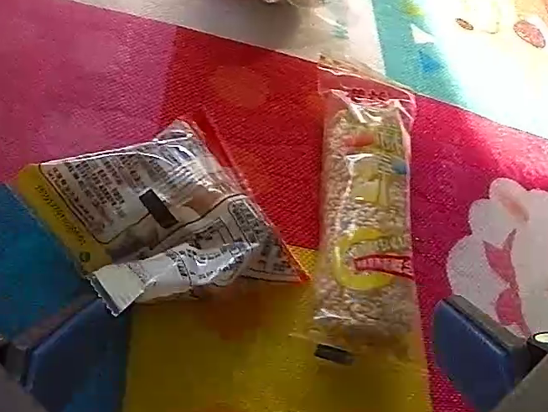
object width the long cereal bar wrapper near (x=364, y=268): 30 millimeters.
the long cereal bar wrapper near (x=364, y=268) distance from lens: 189 millimeters.
